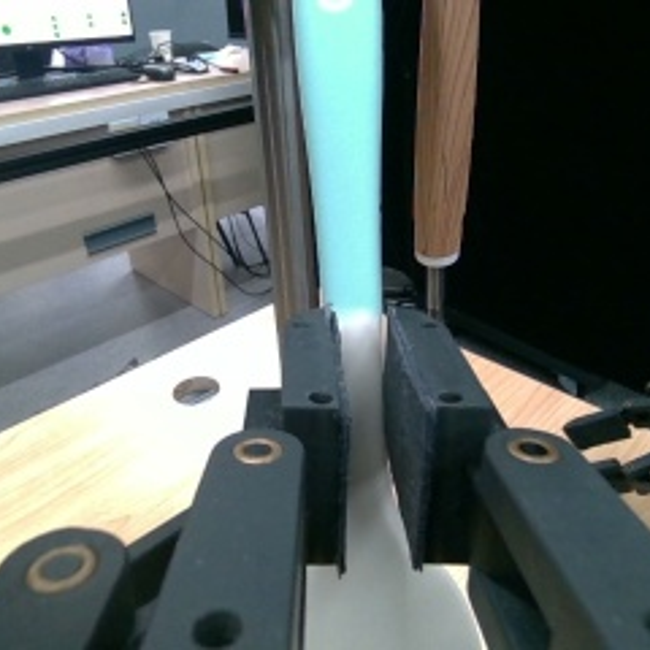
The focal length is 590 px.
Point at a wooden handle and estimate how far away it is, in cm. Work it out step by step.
Location: (442, 215)
Opposite edges: (418, 130), (472, 133)
Size in the image = sqrt((472 - 418)**2 + (133 - 130)**2) = 54 px
Actual size ~ 1.6 cm
Distance = focal length * actual size / size in the image = 590 * 1.6 / 54 = 17.5 cm
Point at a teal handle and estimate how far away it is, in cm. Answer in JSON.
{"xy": [350, 174], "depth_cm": 10.2}
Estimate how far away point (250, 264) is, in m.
2.008
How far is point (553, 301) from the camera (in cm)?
126.6
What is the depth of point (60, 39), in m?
1.602
